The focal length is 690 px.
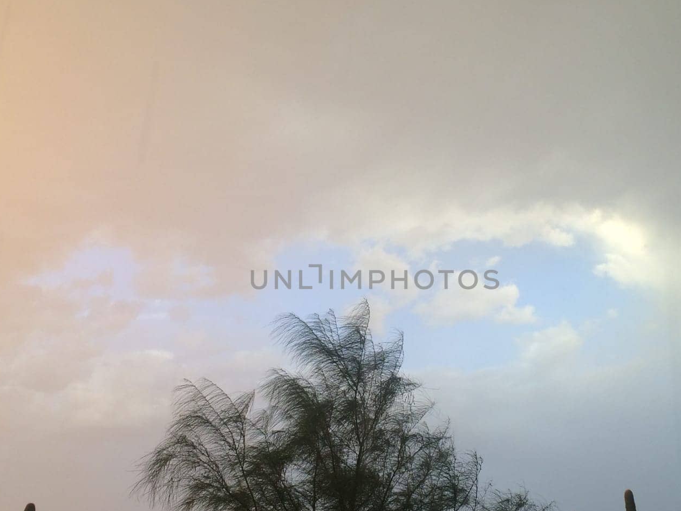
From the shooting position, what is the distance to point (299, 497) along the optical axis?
13711 millimetres

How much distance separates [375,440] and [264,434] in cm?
233

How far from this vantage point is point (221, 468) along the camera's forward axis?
14.0 m

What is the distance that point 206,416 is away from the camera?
14409mm

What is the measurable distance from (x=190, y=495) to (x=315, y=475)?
2.51 metres

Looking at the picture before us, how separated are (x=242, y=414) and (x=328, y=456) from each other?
2009 mm

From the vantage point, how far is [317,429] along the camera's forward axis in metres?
14.0

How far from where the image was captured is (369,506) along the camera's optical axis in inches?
547

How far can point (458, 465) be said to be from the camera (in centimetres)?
1571

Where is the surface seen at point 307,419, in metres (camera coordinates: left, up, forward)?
(0.66, -3.38, 14.01)

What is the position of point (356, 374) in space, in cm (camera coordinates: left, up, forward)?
(-35, -264, 1498)

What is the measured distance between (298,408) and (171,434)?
8.63ft

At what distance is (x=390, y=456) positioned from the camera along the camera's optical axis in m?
14.7

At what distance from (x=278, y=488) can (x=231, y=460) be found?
1142mm

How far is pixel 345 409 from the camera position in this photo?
47.4ft

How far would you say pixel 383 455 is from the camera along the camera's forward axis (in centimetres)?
1455

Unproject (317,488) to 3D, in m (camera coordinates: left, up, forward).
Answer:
(0.47, -4.68, 13.64)

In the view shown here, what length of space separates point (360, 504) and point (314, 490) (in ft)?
3.18
